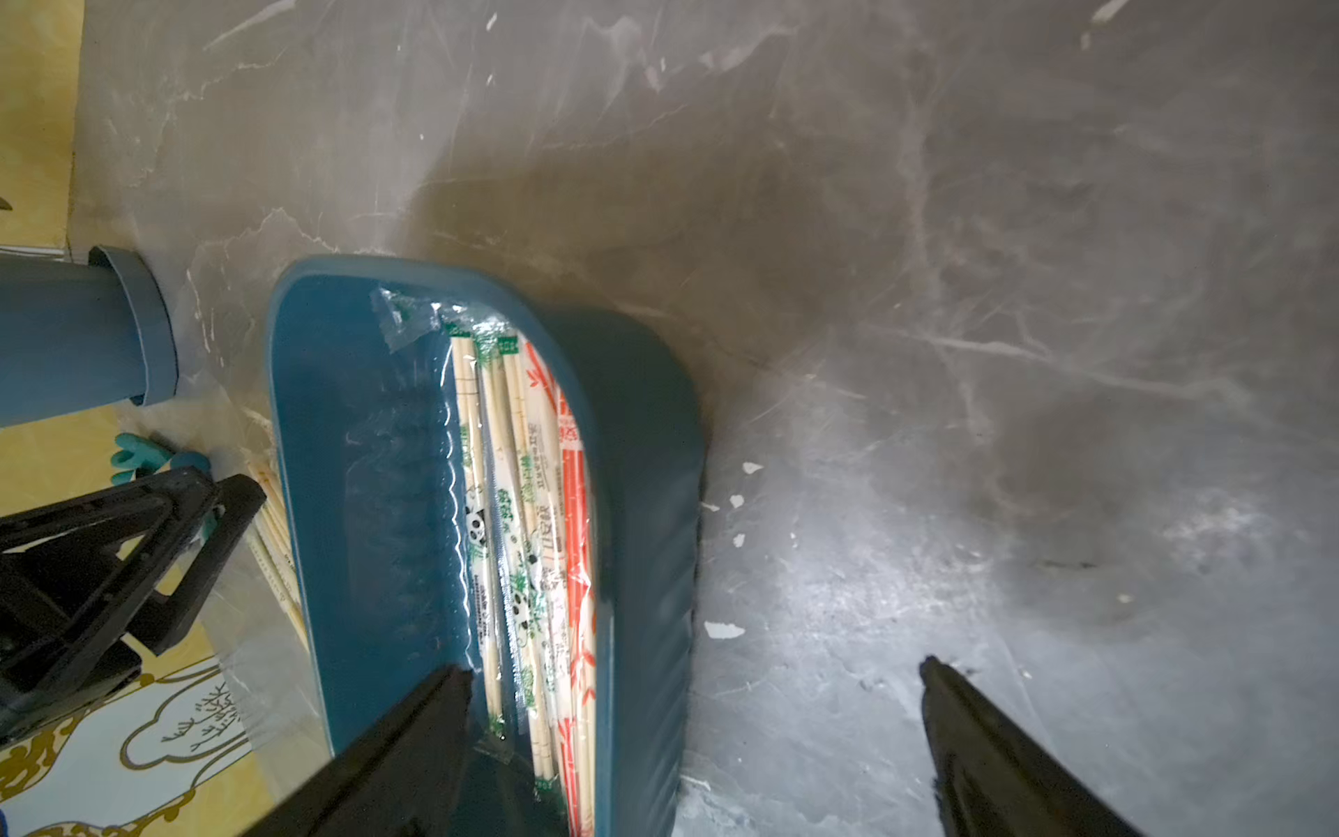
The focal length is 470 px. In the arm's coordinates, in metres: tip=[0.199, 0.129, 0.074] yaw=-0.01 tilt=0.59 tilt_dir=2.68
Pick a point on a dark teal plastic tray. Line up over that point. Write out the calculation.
Dark teal plastic tray: at (369, 457)
Where the gripper would land: (788, 544)
Offset right in the image ≈ -0.166 m
Offset up in the image ≈ 0.012 m
Image right, in the arm's axes = (cos(yaw), sin(yaw)) = (cos(-0.01), sin(-0.01)) = (1.000, -0.010)
Image up, in the arm's axes = (-sin(yaw), cos(yaw)) = (0.010, 1.000)
Move = offset right · image right + offset up · image up = -0.166 · (1.000, -0.010) + 0.012 · (0.010, 1.000) = (-0.166, 0.014) m
New position = tip + move = (0.199, 0.129) + (-0.166, 0.014) = (0.033, 0.143) m
Length of the move = √((-0.166)² + 0.014²) = 0.167 m
Lined up already (within 0.02 m)? 0.167 ≥ 0.02, so no
